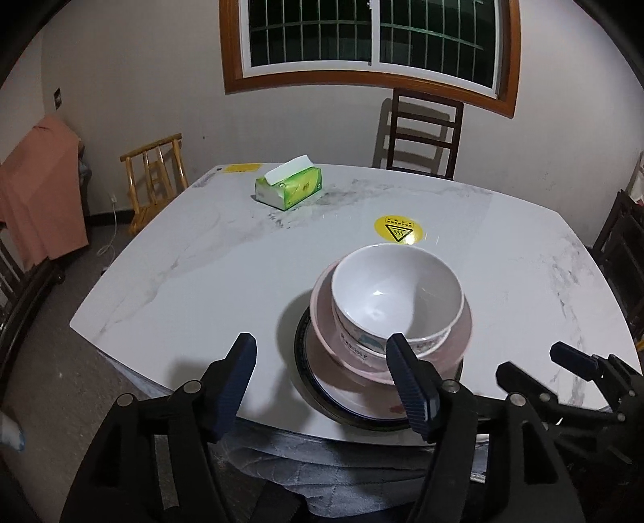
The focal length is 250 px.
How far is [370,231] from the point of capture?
1.509 feet

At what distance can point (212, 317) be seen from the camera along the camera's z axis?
1.061ft

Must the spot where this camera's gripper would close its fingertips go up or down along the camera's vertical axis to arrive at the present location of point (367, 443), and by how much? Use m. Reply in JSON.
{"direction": "down", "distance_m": 0.139}

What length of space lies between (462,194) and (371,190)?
27.7 centimetres

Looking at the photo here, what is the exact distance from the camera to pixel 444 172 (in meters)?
1.167

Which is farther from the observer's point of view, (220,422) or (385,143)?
(385,143)

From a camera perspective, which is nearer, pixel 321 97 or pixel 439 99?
pixel 439 99

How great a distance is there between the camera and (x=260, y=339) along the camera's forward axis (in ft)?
0.982

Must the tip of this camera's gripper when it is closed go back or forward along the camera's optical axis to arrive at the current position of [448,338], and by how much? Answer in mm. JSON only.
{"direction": "forward", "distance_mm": 63}

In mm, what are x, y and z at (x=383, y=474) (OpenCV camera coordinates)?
(70, 224, 203)

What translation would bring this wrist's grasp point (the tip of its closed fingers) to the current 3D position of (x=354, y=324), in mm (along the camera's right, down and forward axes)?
(24, 2, 43)

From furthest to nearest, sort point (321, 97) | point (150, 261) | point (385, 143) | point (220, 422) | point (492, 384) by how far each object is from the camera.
point (385, 143)
point (321, 97)
point (150, 261)
point (492, 384)
point (220, 422)

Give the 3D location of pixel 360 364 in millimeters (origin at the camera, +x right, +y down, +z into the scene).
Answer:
(33, 75, 194)

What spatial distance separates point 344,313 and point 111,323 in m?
0.400

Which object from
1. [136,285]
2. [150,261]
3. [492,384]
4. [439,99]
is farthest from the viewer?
[439,99]

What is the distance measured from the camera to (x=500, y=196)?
0.615m

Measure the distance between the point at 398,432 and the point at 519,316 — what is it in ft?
0.913

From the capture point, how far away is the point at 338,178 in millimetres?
638

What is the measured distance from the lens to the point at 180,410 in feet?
0.204

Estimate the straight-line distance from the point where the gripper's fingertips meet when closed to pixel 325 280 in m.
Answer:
0.105

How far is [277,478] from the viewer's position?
0.819ft

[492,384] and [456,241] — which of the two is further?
[456,241]

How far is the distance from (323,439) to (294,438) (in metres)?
0.034

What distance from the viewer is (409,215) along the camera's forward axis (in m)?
0.504

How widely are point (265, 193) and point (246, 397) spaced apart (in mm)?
421

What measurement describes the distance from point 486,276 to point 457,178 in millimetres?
1069

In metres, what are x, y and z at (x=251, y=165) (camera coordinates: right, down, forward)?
(-0.226, -0.353, 0.736)
